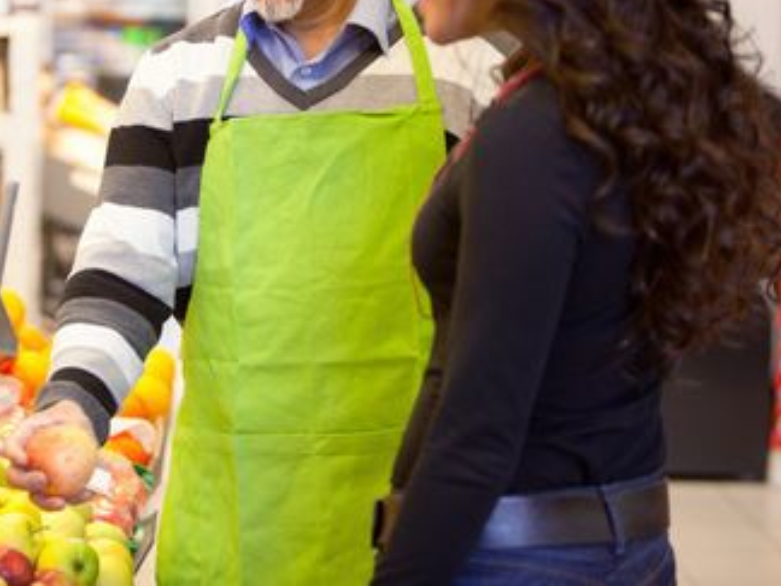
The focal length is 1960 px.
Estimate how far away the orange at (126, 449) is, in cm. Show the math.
Edges: (111, 437), (150, 461)
Real size ≈ 7.8 cm
Apparent size = √((150 − 111)² + (461 − 437)²) = 46 px
Depth = focal length × real size ÷ apparent size = 1960 × 7.8 ÷ 46 = 332.3 cm
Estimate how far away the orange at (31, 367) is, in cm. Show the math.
Edges: (30, 350), (30, 388)
Real size ≈ 7.0 cm
Apparent size = 388 − 350 = 38 px
Depth = focal length × real size ÷ apparent size = 1960 × 7.0 ÷ 38 = 361.1 cm
